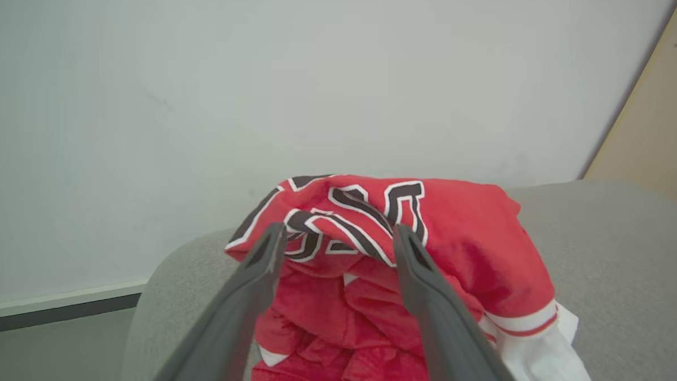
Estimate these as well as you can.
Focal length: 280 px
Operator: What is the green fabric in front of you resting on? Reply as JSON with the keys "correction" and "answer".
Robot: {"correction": "The fabric is red, not green.", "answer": "It is resting on a grey surface."}
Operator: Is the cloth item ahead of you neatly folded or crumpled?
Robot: It is crumpled in a loose heap.
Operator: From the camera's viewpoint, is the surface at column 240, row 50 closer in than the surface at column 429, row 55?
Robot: Yes.
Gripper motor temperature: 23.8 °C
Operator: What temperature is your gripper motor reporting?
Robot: My gripper motor is reporting 23.8 °C.
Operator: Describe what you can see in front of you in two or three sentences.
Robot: A crumpled piece of red fabric with black and white lettering and white trim lies on a rounded grey surface. Behind it is a plain pale wall, with a tan panel at the right. Two dark gripper fingers reach in from the bottom of the view.
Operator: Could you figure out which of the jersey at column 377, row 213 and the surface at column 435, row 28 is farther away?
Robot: The surface at column 435, row 28.
